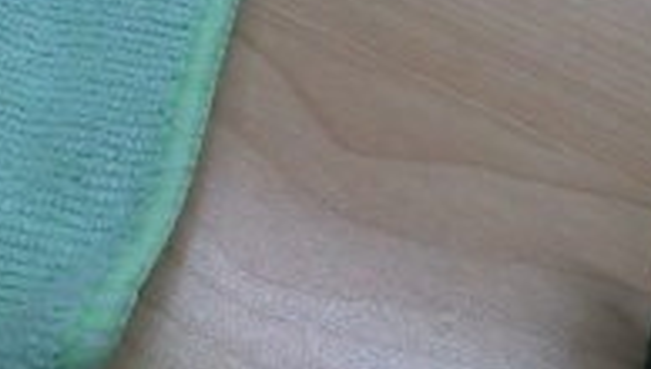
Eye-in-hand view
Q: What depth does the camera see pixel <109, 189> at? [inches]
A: 3.5
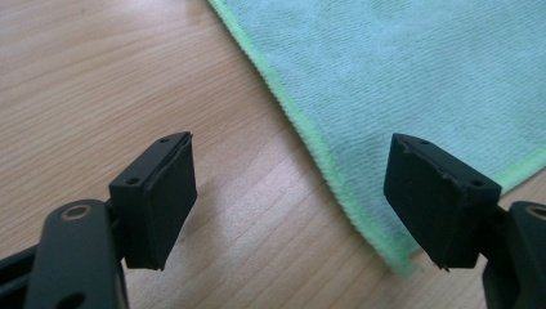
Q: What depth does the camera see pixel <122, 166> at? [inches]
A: 4.7
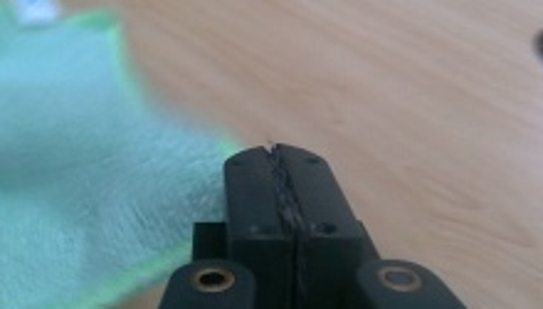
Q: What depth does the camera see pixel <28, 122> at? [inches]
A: 7.8
